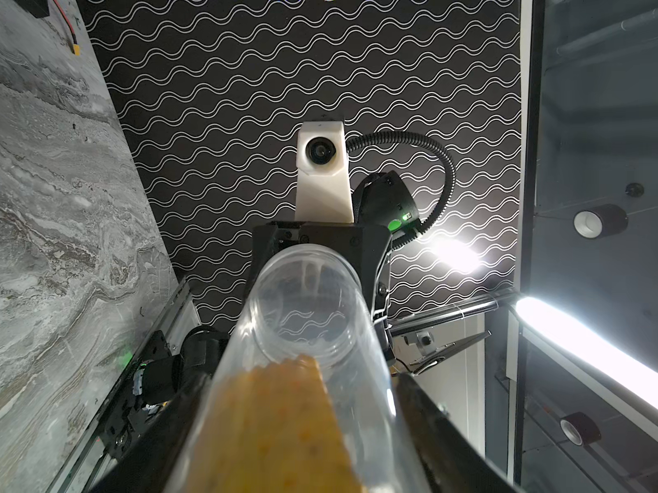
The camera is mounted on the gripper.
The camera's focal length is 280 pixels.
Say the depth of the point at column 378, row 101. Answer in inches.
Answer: 25.5 in
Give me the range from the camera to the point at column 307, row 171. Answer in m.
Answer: 0.217 m
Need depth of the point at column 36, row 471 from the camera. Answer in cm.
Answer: 26.0 cm
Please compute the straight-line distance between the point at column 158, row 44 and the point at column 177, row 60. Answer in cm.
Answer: 4.4 cm
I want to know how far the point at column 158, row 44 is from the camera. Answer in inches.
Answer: 21.0 in
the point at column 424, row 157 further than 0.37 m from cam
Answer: yes
